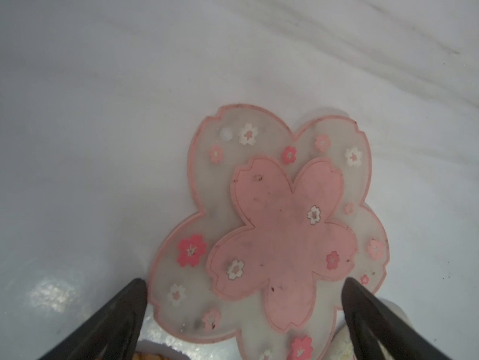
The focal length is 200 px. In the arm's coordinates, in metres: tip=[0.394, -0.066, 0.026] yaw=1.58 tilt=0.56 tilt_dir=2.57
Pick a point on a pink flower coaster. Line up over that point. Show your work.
Pink flower coaster: at (252, 267)
Going straight down, the gripper lands at: (231, 274)
Offset right in the image ≈ 0.012 m
Offset up in the image ≈ 0.002 m
Image right, in the arm's axes = (cos(yaw), sin(yaw)) = (cos(1.58), sin(1.58)) = (-0.009, 1.000)
Image up, in the arm's axes = (-sin(yaw), cos(yaw)) = (-1.000, -0.009)
Move = offset right × image right + offset up × image up = 0.012 × (-0.009, 1.000) + 0.002 × (-1.000, -0.009) = (-0.002, 0.012) m
Target = tip + move = (0.394, -0.066) + (-0.002, 0.012) = (0.392, -0.054) m
Distance to move = √((-0.002)² + 0.012²) = 0.012 m
Already lined up (within 0.02 m)? 0.012 < 0.02, so yes
